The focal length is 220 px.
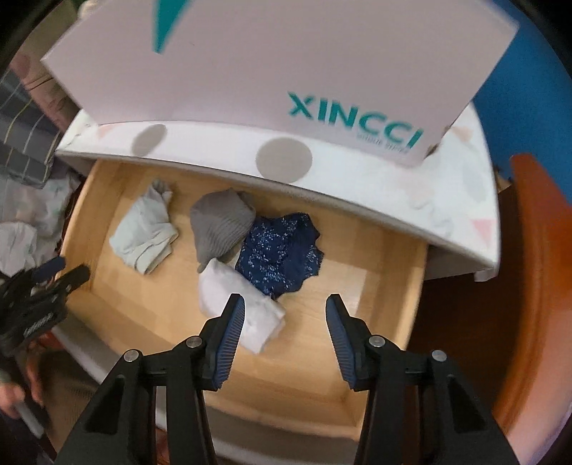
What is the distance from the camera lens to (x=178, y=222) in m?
0.272

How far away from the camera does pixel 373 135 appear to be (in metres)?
0.104

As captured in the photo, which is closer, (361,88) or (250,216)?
(361,88)

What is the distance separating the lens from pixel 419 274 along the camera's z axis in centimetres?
16.6

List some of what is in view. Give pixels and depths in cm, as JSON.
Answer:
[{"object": "white box lettered XINCCI", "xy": [271, 72], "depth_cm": 8.2}, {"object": "folded white cloth", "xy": [259, 317], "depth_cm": 19.9}, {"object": "pale blue garment", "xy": [142, 233], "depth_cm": 23.4}]

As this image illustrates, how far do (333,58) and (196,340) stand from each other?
0.127 meters

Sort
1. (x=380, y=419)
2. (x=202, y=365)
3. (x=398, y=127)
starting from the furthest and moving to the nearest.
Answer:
(x=398, y=127) > (x=202, y=365) > (x=380, y=419)

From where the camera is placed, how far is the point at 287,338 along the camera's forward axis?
0.767 ft

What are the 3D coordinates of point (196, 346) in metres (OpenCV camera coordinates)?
(-0.032, 0.038, 0.072)

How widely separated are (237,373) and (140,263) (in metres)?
0.178

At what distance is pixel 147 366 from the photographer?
0.062 m

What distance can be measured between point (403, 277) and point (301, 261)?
10.4cm

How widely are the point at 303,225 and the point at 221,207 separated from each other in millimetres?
90

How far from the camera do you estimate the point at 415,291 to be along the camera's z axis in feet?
0.537

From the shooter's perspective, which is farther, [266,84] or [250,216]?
[250,216]

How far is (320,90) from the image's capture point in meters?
0.086

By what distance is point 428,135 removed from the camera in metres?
0.087

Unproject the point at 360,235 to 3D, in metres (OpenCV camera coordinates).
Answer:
(0.095, -0.012, 0.255)
